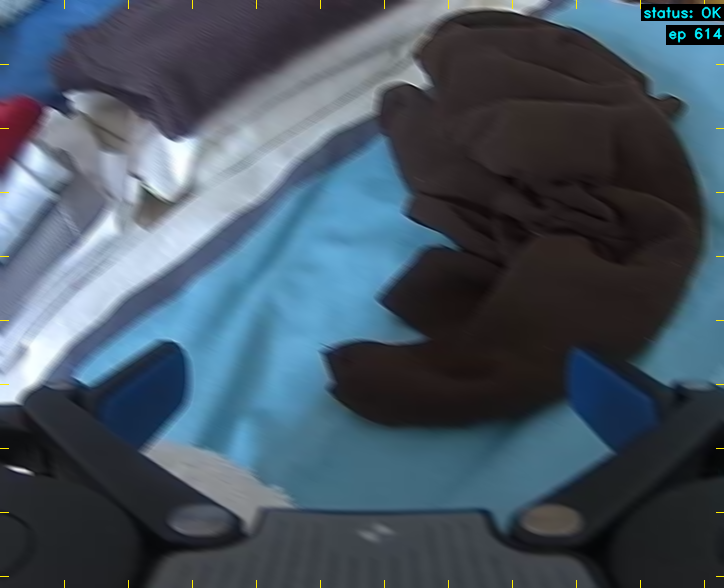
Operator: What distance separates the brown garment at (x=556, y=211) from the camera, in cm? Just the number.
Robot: 29.1
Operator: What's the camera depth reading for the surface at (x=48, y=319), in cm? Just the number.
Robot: 36.0
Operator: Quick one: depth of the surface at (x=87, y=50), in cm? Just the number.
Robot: 43.5
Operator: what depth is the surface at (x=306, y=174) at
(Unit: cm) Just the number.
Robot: 42.0
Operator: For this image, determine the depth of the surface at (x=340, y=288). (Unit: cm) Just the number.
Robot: 34.3
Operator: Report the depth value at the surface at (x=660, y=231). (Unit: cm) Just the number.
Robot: 27.2
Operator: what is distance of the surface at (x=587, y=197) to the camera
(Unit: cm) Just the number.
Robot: 28.3
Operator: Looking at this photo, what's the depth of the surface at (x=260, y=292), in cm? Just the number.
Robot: 34.9
